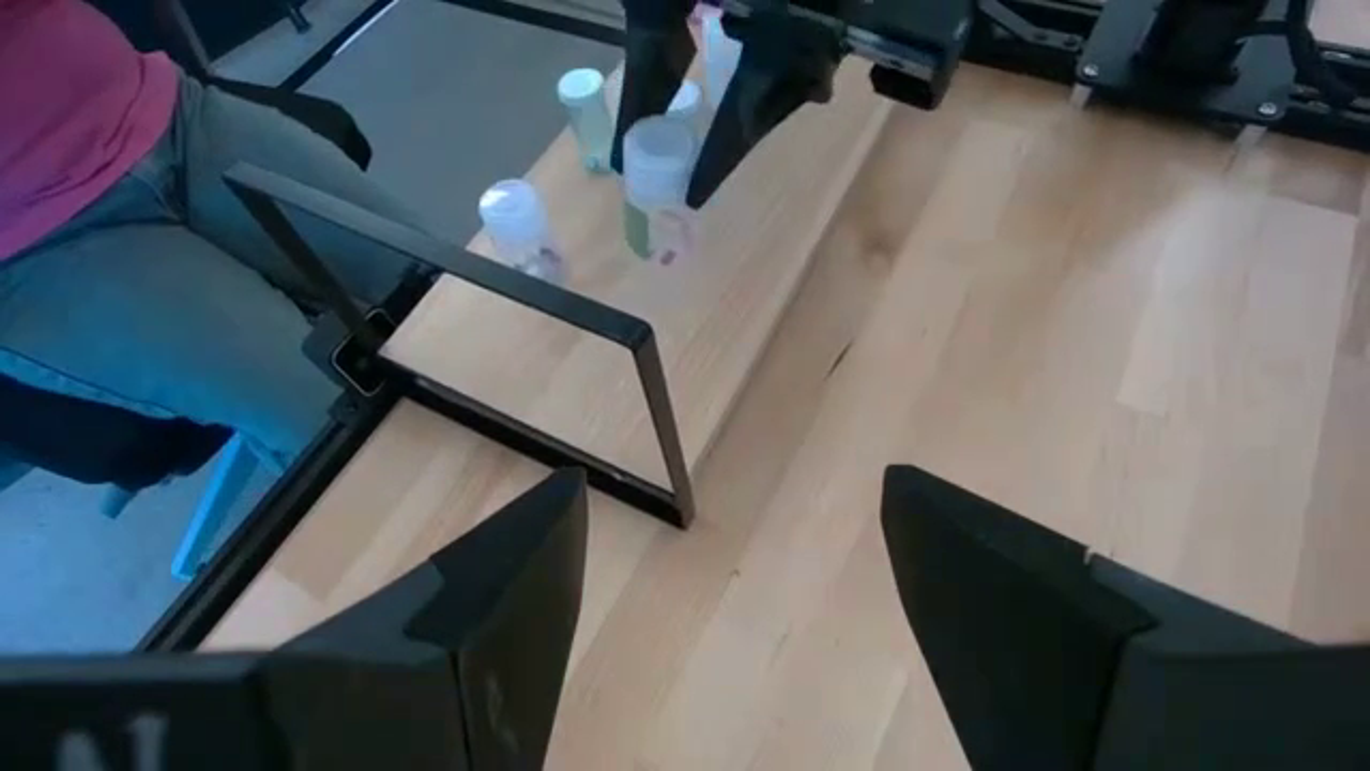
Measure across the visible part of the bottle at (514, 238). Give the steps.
Real size ≈ 3.1 cm
Endpoints: (495, 247), (548, 224)
Size in pixels = √((548 - 495)² + (247 - 224)²) = 58 px
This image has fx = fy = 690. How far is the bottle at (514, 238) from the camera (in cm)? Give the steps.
Depth = focal length × real size / size in pixels = 690 × 3.1 / 58 = 36.9 cm
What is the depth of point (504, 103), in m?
1.99
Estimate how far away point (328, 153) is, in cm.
81.4
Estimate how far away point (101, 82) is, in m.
0.61
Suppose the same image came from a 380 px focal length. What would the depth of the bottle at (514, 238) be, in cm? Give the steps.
Depth = focal length × real size / size in pixels = 380 × 3.1 / 58 = 20.3 cm
